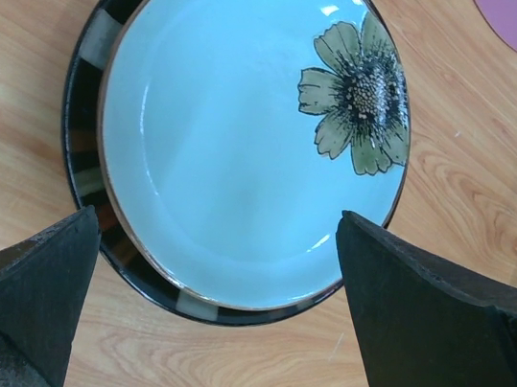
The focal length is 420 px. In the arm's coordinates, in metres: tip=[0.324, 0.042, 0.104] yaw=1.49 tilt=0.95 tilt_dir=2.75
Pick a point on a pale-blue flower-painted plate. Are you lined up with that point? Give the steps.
Pale-blue flower-painted plate: pixel (229, 127)
Spot straight below the gripper: (160, 202)
Error right in the picture ~ 0.042 m
Error up in the picture ~ 0.042 m
Picture right, in the arm's axes = (cos(yaw), sin(yaw)) = (cos(1.49), sin(1.49)) = (0.081, 0.997)
Picture up, in the arm's axes = (-sin(yaw), cos(yaw)) = (-0.997, 0.081)
Move = error right * picture right + error up * picture up = 0.042 * (0.081, 0.997) + 0.042 * (-0.997, 0.081) = (-0.038, 0.045) m
Goal = tip + move = (0.324, 0.042) + (-0.038, 0.045) = (0.286, 0.087) m
Length of the move = sqrt((-0.038)**2 + 0.045**2) = 0.059 m
Lined up (within 0.02 m)? 0.059 >= 0.02, so no
